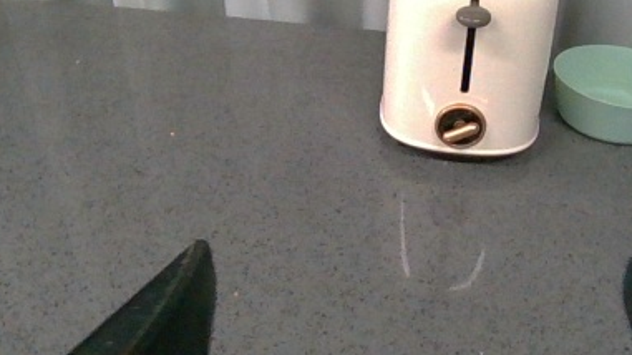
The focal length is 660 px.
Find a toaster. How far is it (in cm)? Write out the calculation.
Pixel: (473, 12)
Endpoints: (388, 22), (550, 36)
Span in the image = √((550 − 388)² + (36 − 22)²) = 163 px
True span ≈ 12.1 cm
Distance from the camera = focal length × true span / span in the image = 660 × 12.1 / 163 = 49.0 cm
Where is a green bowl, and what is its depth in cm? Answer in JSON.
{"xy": [631, 90], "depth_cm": 64.4}
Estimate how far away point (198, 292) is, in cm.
9.2
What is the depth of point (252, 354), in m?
0.382
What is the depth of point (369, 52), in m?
0.736
